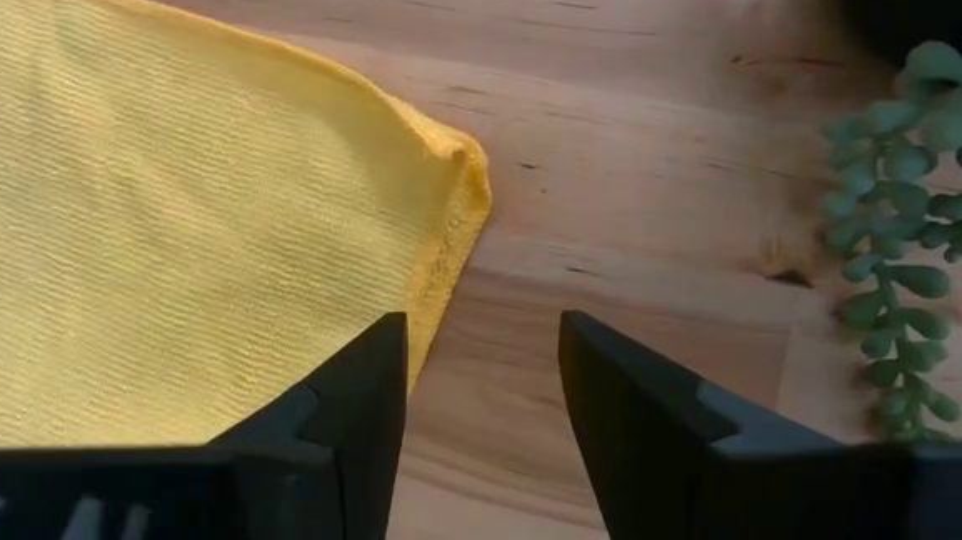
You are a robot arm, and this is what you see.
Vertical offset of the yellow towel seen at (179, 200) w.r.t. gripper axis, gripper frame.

Up 0.4 inches

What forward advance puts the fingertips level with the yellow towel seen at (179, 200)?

Around 2.5 inches

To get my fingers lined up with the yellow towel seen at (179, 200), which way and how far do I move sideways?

Left 3.5 inches

